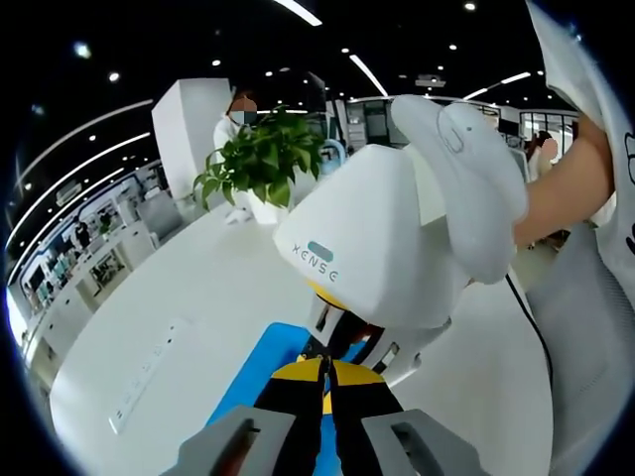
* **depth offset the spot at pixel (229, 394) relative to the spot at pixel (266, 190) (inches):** -13.5
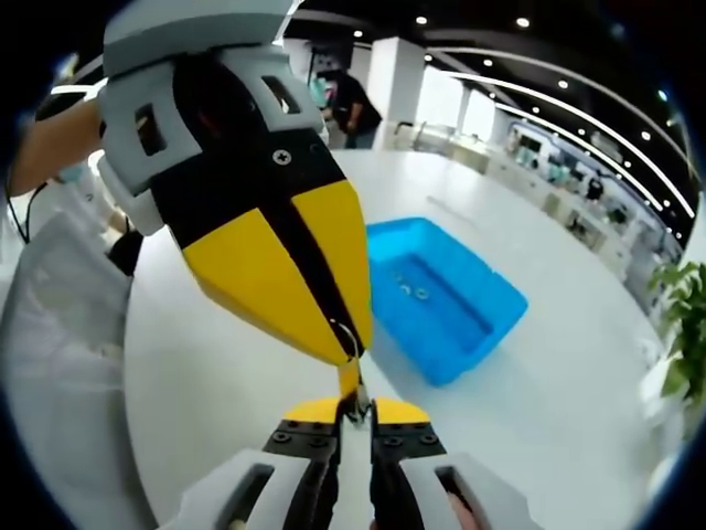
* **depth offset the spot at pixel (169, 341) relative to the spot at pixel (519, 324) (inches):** -2.8
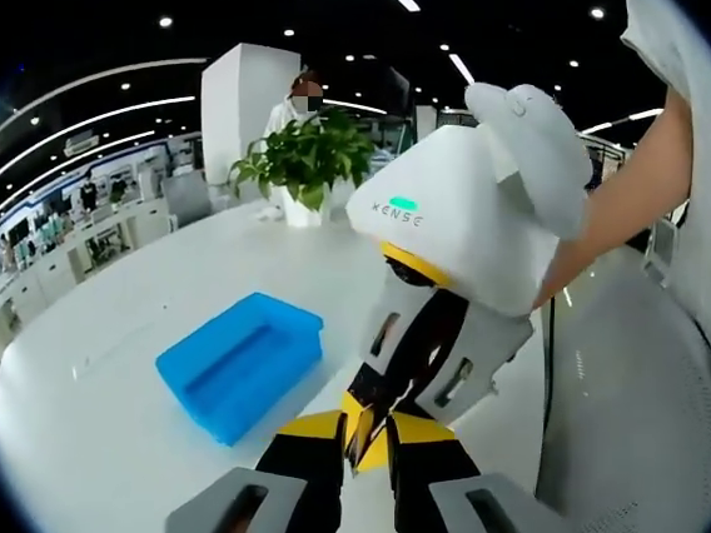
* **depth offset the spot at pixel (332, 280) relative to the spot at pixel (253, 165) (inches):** -5.8
